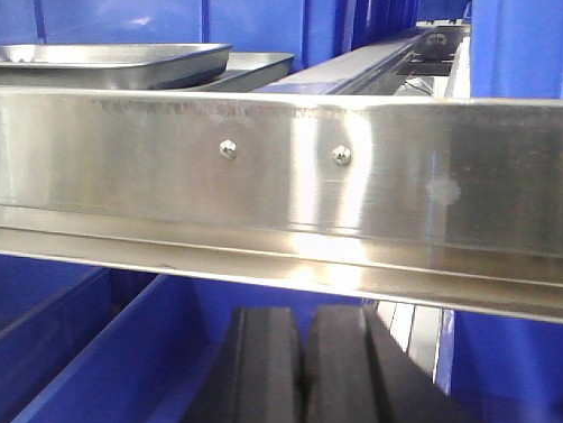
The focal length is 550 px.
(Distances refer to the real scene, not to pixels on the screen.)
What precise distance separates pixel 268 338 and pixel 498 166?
6.19 inches

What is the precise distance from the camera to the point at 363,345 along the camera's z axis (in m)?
0.098

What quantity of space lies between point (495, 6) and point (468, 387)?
0.740m

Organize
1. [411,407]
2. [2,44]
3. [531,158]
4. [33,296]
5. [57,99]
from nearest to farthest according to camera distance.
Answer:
[411,407], [531,158], [57,99], [2,44], [33,296]

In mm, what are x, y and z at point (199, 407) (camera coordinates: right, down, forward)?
(-12, 29, 83)

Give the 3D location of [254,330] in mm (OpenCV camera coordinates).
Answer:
(-5, 22, 103)

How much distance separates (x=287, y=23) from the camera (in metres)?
0.490

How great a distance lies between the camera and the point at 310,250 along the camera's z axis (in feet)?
0.880

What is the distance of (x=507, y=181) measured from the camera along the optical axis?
0.729 ft

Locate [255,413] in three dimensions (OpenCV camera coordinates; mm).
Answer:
(-4, 29, 81)

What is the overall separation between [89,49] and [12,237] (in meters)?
0.230

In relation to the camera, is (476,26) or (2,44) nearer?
(476,26)

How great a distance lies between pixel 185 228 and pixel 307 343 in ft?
0.622

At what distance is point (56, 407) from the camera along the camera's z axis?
691 millimetres

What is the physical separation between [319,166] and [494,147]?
0.075 meters

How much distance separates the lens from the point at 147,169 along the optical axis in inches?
10.84

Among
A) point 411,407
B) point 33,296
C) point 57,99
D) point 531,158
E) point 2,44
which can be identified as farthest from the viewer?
point 33,296

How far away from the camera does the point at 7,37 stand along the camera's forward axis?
1.911ft

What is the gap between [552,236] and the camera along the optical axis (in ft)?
0.738

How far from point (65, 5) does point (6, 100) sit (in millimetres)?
317

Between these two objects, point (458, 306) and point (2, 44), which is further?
point (2, 44)

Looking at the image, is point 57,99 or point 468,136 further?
point 57,99

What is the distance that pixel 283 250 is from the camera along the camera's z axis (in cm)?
27.3
